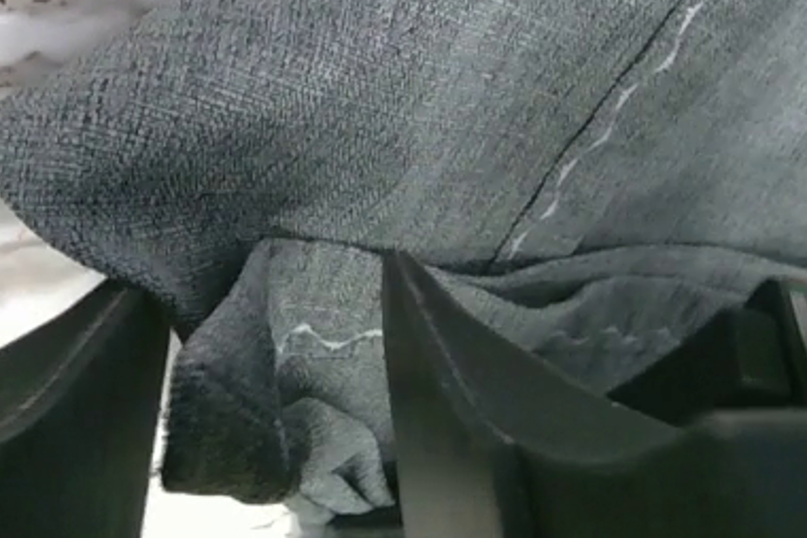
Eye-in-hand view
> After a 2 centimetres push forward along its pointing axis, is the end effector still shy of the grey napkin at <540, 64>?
yep
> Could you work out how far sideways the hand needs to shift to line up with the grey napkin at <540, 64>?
right 5.8 centimetres
